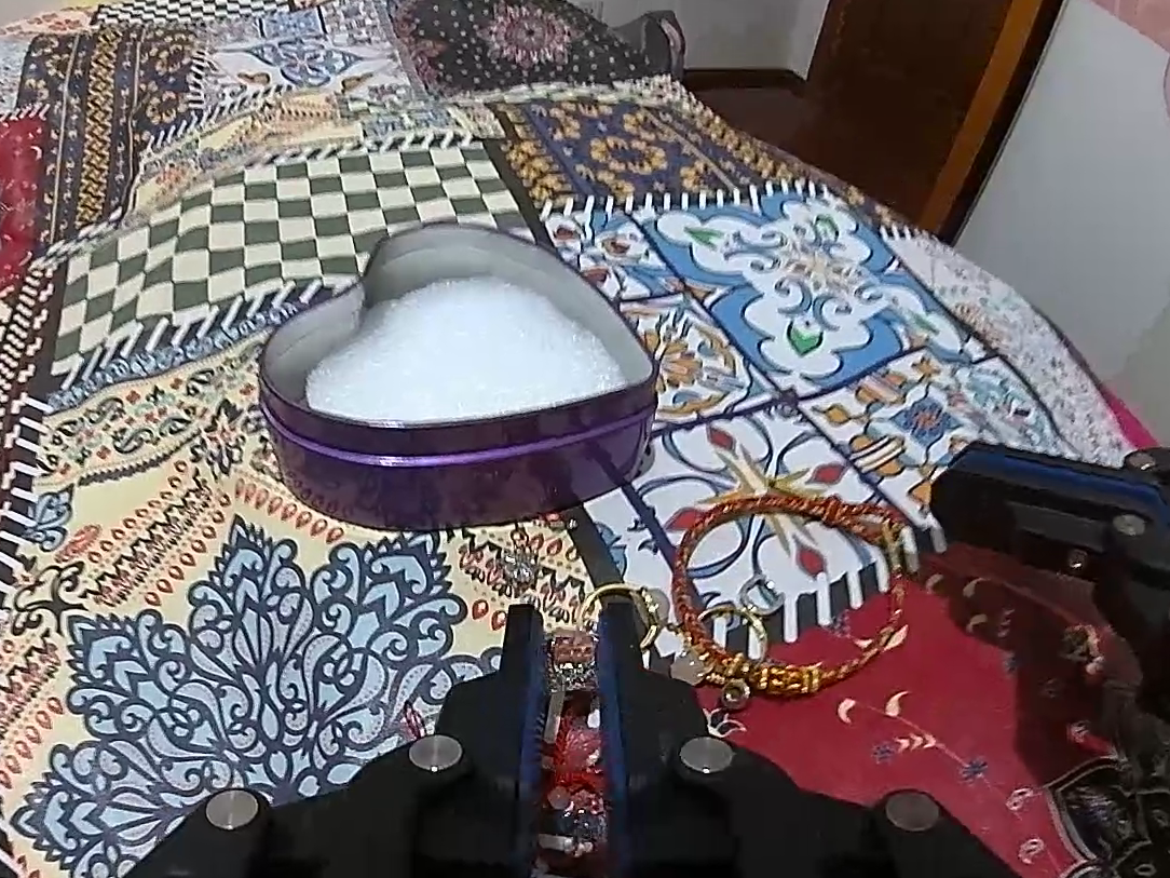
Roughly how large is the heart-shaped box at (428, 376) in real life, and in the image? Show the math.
Physical span ≈ 9.7 cm
Endpoints: (260, 395), (648, 353)
Span in the image = √((648 − 260)² + (395 − 353)²) = 390 px
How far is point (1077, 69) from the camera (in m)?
0.719
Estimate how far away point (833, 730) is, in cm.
12.9
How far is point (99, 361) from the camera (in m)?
0.193
